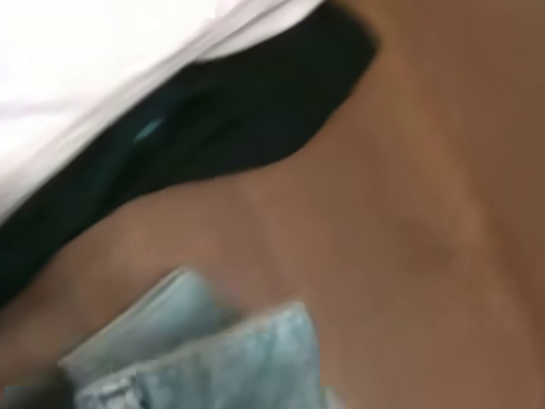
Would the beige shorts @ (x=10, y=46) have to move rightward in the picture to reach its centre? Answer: Yes
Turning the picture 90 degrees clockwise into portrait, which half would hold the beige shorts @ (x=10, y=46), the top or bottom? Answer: Top
